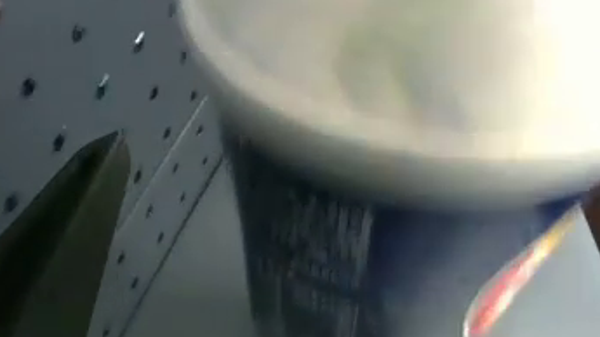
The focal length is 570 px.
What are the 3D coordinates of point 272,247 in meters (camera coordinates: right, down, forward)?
(-0.005, 0.013, 0.093)

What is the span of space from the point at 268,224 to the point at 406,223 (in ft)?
0.076

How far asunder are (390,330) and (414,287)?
0.016 m

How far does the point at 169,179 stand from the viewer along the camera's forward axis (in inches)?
10.78

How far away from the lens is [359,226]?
78 millimetres

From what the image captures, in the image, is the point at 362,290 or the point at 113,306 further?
the point at 113,306

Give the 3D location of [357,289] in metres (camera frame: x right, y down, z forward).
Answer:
(0.009, 0.019, 0.090)

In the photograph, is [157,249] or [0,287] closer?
[0,287]

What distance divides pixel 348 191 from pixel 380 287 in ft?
0.078

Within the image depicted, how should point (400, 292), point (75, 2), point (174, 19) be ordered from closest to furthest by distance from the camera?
1. point (400, 292)
2. point (75, 2)
3. point (174, 19)

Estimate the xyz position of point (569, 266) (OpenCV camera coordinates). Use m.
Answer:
(0.134, 0.049, 0.280)

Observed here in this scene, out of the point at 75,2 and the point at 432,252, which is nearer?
the point at 432,252

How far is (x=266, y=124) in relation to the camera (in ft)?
0.232

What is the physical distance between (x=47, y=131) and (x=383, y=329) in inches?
5.40

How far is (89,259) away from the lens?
10.1 cm

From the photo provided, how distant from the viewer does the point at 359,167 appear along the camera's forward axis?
6.9cm

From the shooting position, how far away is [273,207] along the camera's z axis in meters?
0.083

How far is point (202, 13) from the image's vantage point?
7.8 centimetres

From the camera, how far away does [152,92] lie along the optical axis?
0.808ft

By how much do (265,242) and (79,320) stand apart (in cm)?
3.4

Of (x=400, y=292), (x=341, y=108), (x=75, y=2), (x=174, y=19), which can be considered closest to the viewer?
(x=341, y=108)

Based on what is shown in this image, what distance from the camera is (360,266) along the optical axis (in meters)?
0.085

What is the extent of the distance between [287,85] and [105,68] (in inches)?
6.24
